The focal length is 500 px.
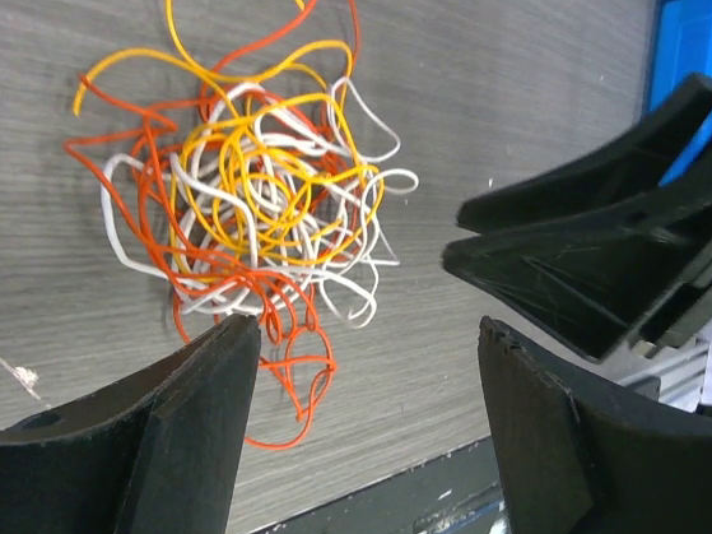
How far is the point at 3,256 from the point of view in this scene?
17.5cm

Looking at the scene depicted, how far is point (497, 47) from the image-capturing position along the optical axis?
31.9 centimetres

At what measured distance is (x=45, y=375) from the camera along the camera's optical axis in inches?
7.40

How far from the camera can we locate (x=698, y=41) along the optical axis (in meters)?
0.427

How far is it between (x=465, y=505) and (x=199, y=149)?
321 millimetres

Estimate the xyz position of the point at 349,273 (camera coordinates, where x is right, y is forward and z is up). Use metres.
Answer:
(-0.003, 0.270, -0.003)

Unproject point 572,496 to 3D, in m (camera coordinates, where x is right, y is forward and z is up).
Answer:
(0.035, 0.080, -0.037)

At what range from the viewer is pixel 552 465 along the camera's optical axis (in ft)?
0.290

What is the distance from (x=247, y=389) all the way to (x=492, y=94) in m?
0.263

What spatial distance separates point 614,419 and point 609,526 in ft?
0.048

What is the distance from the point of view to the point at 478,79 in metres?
0.312

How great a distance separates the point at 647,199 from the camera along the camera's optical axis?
0.173 metres

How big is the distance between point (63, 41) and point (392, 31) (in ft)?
0.515

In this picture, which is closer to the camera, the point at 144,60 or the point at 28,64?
the point at 28,64

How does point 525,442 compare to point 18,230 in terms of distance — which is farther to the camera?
point 18,230

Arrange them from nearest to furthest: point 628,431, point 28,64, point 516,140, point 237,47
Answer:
point 628,431 → point 28,64 → point 237,47 → point 516,140

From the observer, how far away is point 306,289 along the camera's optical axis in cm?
25.1

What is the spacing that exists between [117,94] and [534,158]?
281 millimetres

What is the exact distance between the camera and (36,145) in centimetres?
17.6

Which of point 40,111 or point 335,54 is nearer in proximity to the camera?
point 40,111

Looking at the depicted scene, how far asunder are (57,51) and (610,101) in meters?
0.413

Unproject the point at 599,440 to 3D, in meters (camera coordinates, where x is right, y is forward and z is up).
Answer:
(0.035, 0.070, -0.025)

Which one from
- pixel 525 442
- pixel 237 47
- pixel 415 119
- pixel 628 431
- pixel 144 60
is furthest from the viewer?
pixel 415 119
